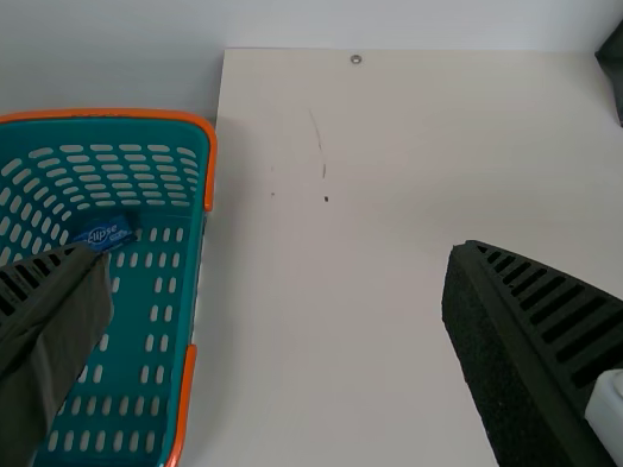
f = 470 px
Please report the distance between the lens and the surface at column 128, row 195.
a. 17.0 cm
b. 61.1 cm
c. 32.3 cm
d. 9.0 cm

b

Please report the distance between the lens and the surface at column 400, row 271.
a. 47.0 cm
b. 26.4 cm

a

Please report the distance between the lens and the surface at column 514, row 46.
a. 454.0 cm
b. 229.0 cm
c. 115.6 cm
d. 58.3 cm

d

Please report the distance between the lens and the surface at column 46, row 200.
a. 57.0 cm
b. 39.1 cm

a

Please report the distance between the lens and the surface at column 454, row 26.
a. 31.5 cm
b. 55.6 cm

b

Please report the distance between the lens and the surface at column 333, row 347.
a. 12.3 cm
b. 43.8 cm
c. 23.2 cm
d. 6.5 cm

b

